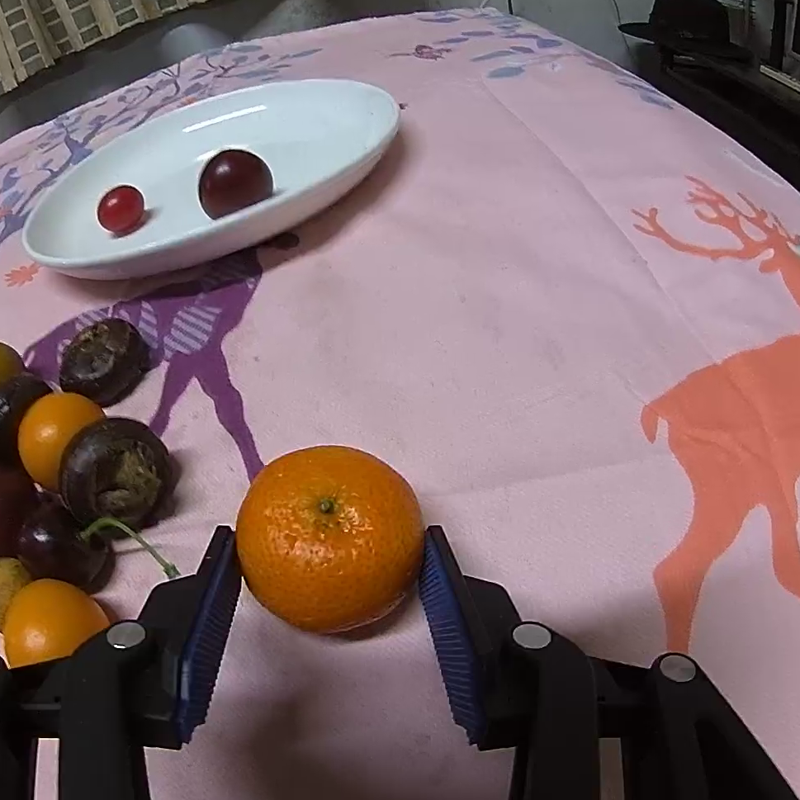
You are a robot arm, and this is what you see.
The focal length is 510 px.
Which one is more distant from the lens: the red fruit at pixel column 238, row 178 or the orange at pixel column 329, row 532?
the red fruit
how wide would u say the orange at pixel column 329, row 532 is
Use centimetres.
~4.2 cm
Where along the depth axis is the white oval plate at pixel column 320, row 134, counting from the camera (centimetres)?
~32.4 cm
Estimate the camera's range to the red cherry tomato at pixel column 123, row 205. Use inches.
~10.7 in
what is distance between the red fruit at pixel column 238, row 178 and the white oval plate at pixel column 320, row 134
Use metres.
~0.123 m
